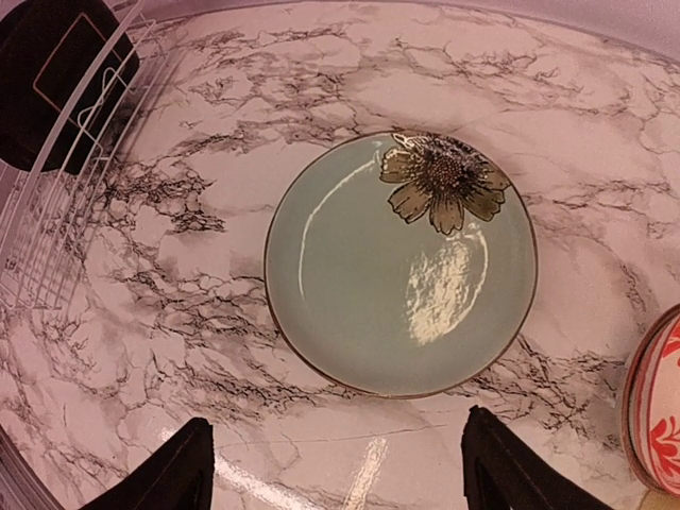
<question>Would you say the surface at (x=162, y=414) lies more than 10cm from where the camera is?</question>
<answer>yes</answer>
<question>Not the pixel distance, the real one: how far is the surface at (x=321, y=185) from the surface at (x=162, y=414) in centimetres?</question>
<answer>24.5cm</answer>
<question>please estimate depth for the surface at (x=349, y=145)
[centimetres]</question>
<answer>28.4cm</answer>
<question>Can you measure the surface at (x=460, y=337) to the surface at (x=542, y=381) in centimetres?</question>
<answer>6.9cm</answer>
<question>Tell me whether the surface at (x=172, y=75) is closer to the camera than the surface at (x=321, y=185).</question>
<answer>no</answer>
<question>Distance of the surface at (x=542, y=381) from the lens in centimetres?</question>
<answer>21.4cm</answer>
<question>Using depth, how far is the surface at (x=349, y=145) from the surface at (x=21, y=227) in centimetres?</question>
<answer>54.3cm</answer>
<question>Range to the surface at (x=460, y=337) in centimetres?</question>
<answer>24.0cm</answer>
